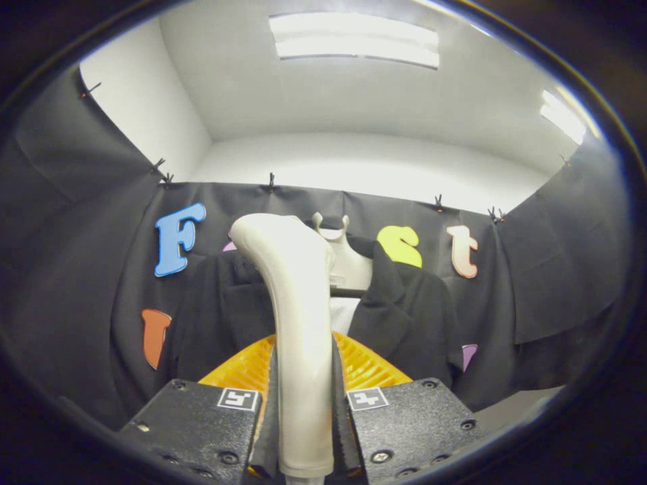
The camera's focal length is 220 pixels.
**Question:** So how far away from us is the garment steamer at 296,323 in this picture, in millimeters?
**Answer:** 106

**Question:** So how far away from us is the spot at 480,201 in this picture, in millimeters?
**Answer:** 1294

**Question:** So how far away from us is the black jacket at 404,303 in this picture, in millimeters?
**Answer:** 253

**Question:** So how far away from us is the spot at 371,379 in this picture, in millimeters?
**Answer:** 74

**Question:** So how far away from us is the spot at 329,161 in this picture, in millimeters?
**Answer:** 1587

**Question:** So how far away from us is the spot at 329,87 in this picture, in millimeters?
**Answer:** 1323

